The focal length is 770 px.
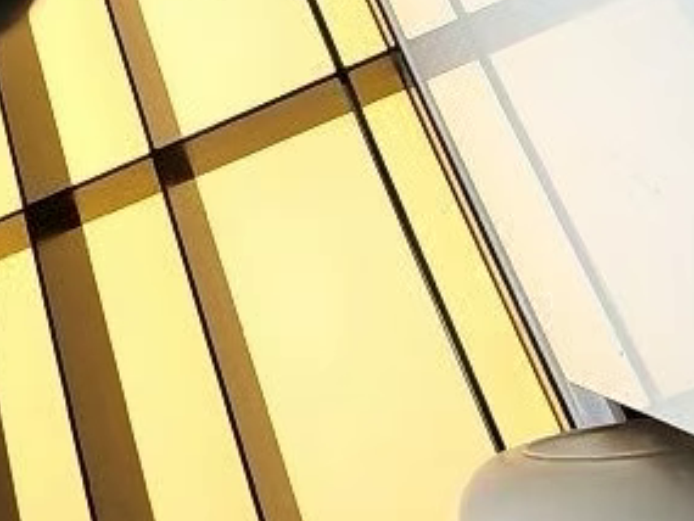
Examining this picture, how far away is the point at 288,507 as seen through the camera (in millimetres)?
895

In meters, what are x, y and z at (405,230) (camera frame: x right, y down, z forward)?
(0.066, -0.037, 0.929)

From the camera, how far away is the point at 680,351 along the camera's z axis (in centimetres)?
22.2

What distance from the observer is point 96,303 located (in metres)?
0.93

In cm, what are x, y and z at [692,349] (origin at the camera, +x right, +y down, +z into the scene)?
(8.3, 2.1, 21.3)

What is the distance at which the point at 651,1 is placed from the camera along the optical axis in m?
0.14

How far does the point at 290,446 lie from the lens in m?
0.90

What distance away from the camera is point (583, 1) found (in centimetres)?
17.3

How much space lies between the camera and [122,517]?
2.949 feet

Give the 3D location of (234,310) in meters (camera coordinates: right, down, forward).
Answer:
(-0.135, 0.060, 0.926)

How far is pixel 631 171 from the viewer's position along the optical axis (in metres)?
0.19

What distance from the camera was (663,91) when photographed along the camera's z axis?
15.7 cm
